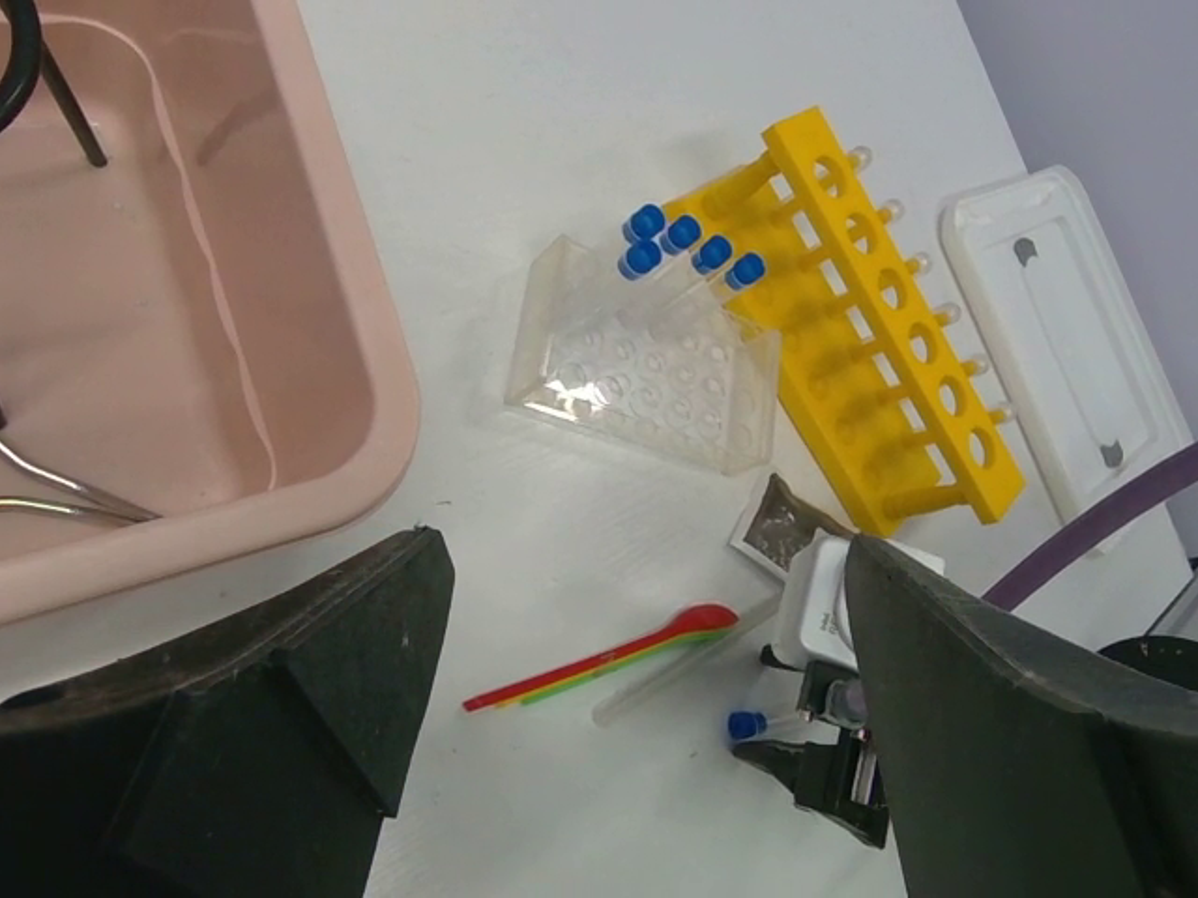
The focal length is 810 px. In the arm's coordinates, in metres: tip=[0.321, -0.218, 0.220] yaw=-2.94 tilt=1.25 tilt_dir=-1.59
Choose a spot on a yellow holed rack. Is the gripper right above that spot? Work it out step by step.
Yellow holed rack: at (871, 440)
Where the gripper would land: (368, 629)
Error right in the picture ≈ 0.277 m
Error up in the picture ≈ 0.127 m
Picture right, in the arm's axes = (cos(yaw), sin(yaw)) = (cos(-2.94), sin(-2.94)) = (-0.980, -0.200)
Picture up, in the arm's axes = (-sin(yaw), cos(yaw)) = (0.200, -0.980)
Move = error right · picture right + error up · picture up = 0.277 · (-0.980, -0.200) + 0.127 · (0.200, -0.980) = (-0.246, -0.180) m
Goal = tip + move = (0.321, -0.218) + (-0.246, -0.180) = (0.075, -0.398) m
Length of the move = √((-0.246)² + (-0.180)²) = 0.305 m
Lined up (within 0.02 m)? 0.305 ≥ 0.02, so no
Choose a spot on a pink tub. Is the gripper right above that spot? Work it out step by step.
Pink tub: at (171, 285)
Where the gripper would land: (368, 629)
Error right in the picture ≈ -0.088 m
Error up in the picture ≈ 0.122 m
Picture right, in the arm's axes = (cos(yaw), sin(yaw)) = (cos(-2.94), sin(-2.94)) = (-0.980, -0.200)
Picture up, in the arm's axes = (-sin(yaw), cos(yaw)) = (0.200, -0.980)
Move = error right · picture right + error up · picture up = -0.088 · (-0.980, -0.200) + 0.122 · (0.200, -0.980) = (0.111, -0.102) m
Goal = tip + move = (0.321, -0.218) + (0.111, -0.102) = (0.432, -0.320) m
Length of the move = √(0.111² + (-0.102)²) = 0.151 m
Lined up (within 0.02 m)? 0.151 ≥ 0.02, so no
